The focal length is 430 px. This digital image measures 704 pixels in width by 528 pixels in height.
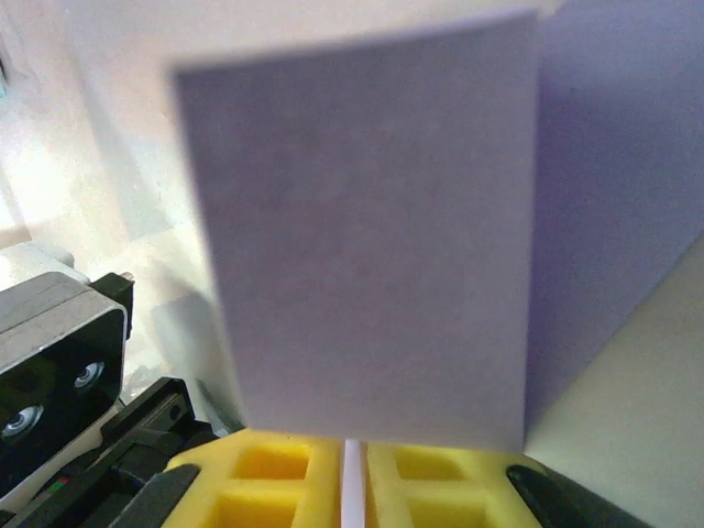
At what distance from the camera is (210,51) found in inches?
3.66

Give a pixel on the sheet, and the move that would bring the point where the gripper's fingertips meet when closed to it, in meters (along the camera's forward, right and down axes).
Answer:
[363,242], offset (-0.042, 0.000, -0.036)

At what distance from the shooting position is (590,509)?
60 millimetres

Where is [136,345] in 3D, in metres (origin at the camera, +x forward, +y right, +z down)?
(0.269, -0.133, 0.051)

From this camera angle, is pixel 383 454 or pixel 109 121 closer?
pixel 383 454

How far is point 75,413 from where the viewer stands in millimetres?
116

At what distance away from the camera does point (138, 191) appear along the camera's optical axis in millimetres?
164

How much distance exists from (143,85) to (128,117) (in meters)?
0.023

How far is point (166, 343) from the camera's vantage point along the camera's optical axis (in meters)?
0.210

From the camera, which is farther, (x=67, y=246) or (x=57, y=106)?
(x=67, y=246)

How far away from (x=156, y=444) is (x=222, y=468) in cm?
9.8

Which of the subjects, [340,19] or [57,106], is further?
[57,106]

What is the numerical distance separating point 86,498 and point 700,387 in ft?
0.497

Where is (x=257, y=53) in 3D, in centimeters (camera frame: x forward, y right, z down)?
(8.1, -1.7, -4.0)

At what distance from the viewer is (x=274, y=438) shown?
7.2cm

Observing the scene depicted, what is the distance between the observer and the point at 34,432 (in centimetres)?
10.5

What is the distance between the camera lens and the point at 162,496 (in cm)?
5.7

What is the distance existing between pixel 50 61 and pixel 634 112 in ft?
0.793
